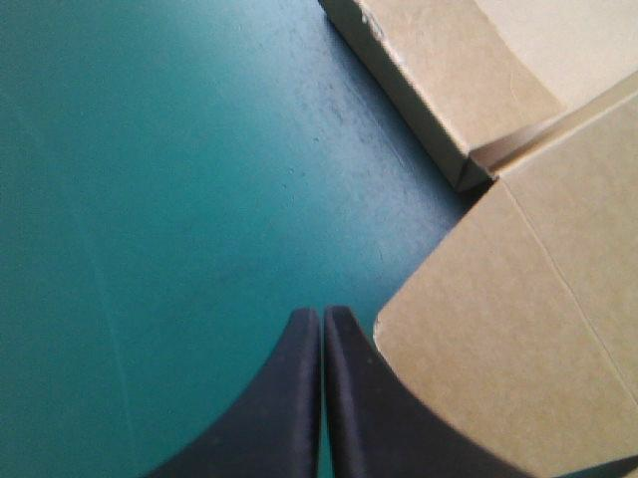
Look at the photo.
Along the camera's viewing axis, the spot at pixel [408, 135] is 357 millimeters out.
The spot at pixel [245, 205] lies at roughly 376 millimeters from the camera.
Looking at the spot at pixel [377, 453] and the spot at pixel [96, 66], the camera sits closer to the spot at pixel [377, 453].
